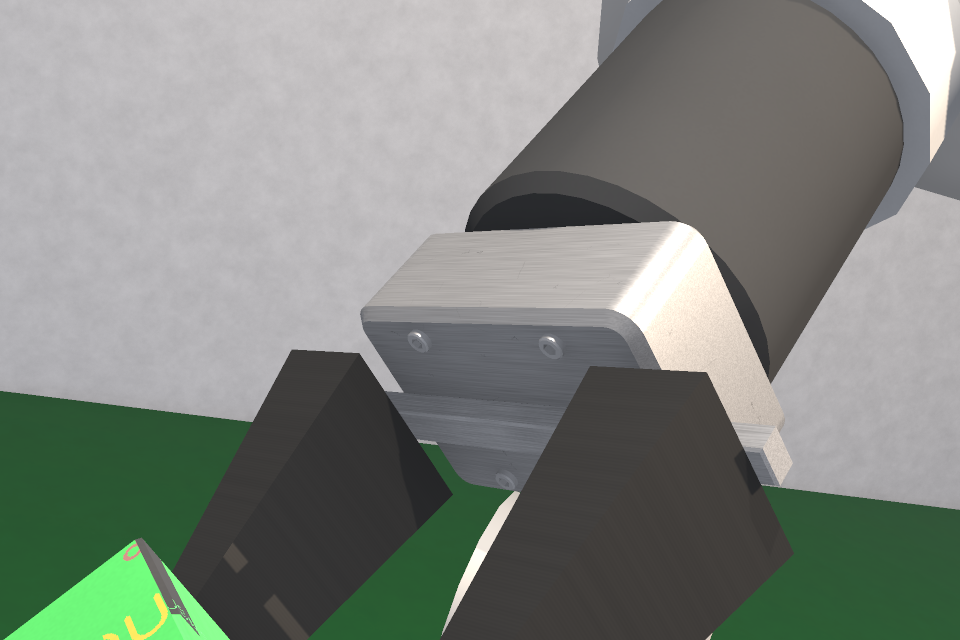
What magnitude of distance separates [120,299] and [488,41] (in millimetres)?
1210

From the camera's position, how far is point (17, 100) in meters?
2.899

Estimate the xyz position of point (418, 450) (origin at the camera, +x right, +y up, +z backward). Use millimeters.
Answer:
(-13, -27, -243)

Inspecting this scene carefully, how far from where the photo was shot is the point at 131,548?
0.540 ft

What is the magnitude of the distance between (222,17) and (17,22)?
48.8cm

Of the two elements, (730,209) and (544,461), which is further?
(730,209)

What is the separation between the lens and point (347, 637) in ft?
8.090

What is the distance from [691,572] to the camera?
0.179m

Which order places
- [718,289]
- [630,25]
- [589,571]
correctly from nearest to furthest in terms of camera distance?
[589,571], [718,289], [630,25]

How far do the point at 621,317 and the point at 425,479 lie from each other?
7.3 centimetres

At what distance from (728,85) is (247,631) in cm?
13.9

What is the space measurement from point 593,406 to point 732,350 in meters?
0.039

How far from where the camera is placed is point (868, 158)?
0.806 ft

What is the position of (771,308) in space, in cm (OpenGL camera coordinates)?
(5.5, 0.2, -21.9)

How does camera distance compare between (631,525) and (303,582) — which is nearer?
(631,525)

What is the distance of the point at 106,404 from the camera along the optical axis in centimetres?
322.8

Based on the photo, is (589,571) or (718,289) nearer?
(589,571)

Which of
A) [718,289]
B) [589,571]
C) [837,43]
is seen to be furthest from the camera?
[837,43]

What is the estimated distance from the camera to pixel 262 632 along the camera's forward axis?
0.709 feet

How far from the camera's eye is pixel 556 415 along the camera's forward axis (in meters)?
0.212

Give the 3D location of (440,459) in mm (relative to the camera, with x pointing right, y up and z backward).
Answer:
(-117, -412, -3456)

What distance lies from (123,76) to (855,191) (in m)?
2.933

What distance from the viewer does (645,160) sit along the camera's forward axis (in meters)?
0.218
